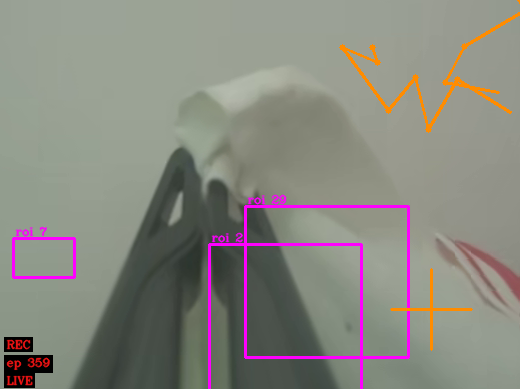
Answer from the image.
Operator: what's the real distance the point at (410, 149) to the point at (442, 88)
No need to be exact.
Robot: roughly 44 millimeters
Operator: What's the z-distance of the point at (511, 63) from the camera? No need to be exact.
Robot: roughly 307 millimeters
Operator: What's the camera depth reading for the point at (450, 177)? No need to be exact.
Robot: roughly 316 millimeters
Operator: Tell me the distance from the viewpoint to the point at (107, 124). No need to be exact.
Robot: roughly 296 millimeters
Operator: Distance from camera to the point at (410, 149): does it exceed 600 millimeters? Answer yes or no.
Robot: no
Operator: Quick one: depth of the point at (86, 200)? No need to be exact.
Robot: roughly 304 millimeters
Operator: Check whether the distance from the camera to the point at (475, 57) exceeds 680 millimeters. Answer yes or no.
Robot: no
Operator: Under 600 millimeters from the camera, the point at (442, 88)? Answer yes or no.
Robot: yes
